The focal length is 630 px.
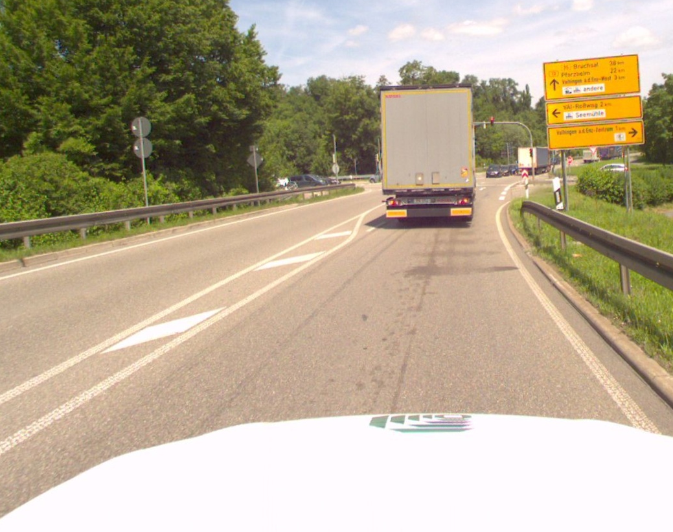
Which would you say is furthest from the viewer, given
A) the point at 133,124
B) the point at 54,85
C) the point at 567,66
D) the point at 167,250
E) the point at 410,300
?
the point at 133,124

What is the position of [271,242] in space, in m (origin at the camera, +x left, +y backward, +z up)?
(1.45, -15.06, 0.58)

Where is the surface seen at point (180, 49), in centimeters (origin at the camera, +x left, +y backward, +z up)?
(621, -2533, 864)

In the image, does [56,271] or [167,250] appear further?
[167,250]

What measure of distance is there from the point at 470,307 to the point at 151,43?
66.5 feet

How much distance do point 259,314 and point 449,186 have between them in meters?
10.5

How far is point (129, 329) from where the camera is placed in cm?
689

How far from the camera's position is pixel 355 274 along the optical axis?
9849 mm

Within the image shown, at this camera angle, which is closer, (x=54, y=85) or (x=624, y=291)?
(x=624, y=291)

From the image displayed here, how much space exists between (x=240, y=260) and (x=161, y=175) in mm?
13100

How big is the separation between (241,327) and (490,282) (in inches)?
145

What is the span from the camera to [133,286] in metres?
9.52

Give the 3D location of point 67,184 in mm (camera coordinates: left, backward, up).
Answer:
(7778, -19385, 2460)

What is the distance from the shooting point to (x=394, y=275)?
952 cm

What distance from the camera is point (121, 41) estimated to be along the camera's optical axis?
74.2ft

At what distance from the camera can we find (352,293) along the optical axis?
27.5 feet

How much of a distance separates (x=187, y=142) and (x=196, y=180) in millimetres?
1905

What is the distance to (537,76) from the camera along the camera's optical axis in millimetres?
19203

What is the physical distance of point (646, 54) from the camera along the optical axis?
1811 cm

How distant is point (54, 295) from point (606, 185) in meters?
31.2

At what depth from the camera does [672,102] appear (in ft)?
235

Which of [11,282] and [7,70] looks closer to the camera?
[11,282]

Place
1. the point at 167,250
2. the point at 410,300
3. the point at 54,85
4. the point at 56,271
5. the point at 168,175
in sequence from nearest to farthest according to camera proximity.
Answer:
the point at 410,300 → the point at 56,271 → the point at 167,250 → the point at 54,85 → the point at 168,175
